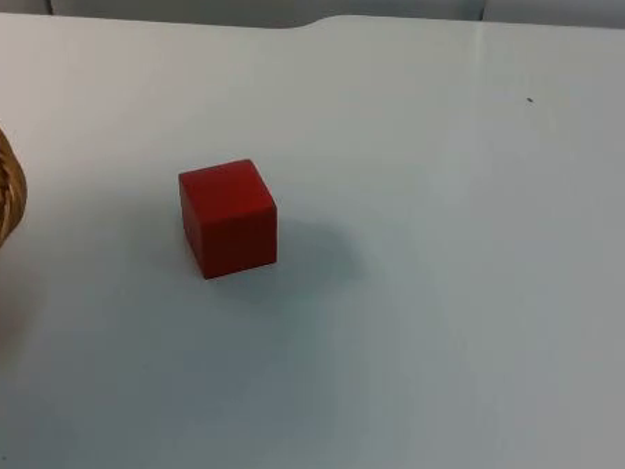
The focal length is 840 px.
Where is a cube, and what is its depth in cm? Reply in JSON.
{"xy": [228, 220], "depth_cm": 50.2}
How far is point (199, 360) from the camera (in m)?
0.492
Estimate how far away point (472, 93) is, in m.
0.672
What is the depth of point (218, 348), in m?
0.498
